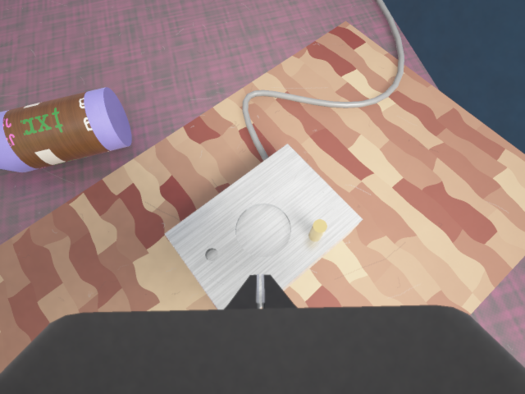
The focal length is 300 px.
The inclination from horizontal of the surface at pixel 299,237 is 0 deg.
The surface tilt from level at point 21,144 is 47 deg.
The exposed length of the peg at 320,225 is 0.9 inches.
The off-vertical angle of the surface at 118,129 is 0 deg.
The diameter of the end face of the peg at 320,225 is 0.3 inches.
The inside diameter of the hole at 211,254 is 0.3 inches.
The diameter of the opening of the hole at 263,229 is 1.5 inches.
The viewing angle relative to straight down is 22 deg.
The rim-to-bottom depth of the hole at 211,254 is 0.2 inches.
